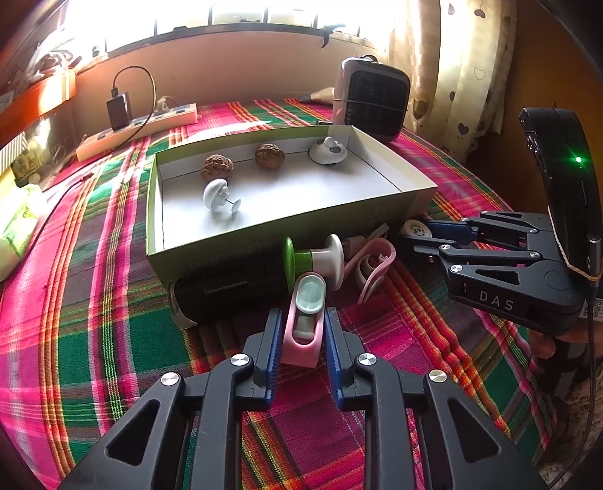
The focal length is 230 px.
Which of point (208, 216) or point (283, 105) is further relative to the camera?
point (283, 105)

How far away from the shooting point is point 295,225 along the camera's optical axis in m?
0.138

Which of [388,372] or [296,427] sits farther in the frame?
[296,427]

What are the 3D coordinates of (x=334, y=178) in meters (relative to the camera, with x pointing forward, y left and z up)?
(0.232, -0.035, 0.081)

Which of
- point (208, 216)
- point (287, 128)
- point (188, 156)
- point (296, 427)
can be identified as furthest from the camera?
point (287, 128)

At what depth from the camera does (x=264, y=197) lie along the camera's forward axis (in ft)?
0.647

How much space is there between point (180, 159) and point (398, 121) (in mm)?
312

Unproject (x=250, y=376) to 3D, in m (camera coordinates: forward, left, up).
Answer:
(0.072, 0.018, -0.042)

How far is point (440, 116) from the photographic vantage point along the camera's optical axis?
2.122 feet

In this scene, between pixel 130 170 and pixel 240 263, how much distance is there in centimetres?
23.6

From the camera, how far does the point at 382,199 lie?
161 millimetres

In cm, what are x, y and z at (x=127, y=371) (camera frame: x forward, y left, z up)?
(9.3, 10.0, -6.6)

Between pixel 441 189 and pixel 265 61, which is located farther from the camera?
pixel 265 61

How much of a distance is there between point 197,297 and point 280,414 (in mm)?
72

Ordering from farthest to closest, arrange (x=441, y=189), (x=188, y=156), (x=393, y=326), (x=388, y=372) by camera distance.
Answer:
(x=441, y=189), (x=188, y=156), (x=393, y=326), (x=388, y=372)

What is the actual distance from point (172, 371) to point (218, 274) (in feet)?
0.200

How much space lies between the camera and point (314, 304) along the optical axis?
113 mm

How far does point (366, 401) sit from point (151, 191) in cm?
18.5

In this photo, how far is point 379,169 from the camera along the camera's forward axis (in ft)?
0.819

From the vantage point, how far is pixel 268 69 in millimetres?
450

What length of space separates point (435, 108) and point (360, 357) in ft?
3.046

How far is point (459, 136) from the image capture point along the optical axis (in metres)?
0.675

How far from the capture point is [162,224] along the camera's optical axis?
0.538 ft
